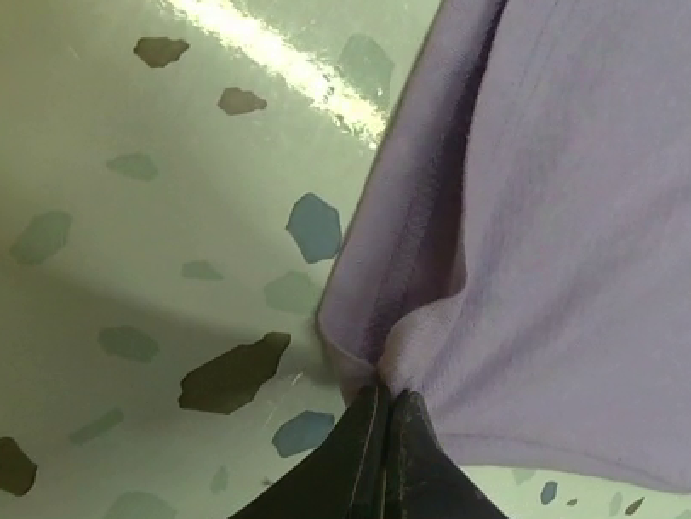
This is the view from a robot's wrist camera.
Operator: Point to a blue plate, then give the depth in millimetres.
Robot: Not found
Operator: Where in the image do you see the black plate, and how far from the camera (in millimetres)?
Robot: Can't see any black plate
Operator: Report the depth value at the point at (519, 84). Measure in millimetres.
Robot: 155 millimeters
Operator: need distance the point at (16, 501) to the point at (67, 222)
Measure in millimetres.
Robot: 58 millimeters
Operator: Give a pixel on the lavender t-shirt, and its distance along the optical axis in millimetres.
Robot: (690, 167), 192 millimeters
